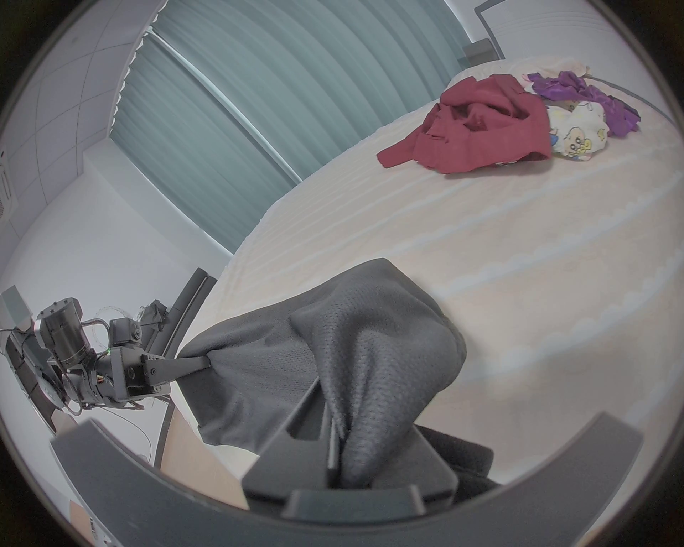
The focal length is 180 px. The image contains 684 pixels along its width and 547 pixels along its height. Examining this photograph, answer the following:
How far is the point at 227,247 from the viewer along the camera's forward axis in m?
2.36

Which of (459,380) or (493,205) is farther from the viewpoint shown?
(493,205)

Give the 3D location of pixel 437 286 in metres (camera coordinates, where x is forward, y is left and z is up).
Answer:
(0.165, -0.092, -0.012)

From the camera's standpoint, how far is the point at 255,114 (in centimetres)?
111.6

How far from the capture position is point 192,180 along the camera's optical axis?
157.7 centimetres

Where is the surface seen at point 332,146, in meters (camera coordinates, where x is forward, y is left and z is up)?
(1.312, 0.070, 1.029)

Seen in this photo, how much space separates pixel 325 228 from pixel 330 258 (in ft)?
0.41

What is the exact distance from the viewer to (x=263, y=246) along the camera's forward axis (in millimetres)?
686

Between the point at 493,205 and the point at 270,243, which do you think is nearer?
the point at 493,205

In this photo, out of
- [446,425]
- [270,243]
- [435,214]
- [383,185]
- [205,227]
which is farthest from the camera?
[205,227]

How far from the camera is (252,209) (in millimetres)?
1860

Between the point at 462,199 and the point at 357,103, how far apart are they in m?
1.41

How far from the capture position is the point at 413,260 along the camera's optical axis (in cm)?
20.1

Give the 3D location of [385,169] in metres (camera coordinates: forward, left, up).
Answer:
(0.425, -0.111, 0.266)

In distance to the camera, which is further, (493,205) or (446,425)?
(493,205)

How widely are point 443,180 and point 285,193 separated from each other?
1721mm

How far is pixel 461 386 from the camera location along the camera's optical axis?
0.10m

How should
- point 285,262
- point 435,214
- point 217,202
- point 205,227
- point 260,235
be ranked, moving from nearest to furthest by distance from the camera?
point 435,214
point 285,262
point 260,235
point 217,202
point 205,227

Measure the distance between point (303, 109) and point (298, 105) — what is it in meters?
0.05

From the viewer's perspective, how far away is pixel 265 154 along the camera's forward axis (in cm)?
138.6

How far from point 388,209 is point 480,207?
0.488ft

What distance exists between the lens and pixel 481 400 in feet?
0.29

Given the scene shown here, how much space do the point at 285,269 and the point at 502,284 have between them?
387 mm
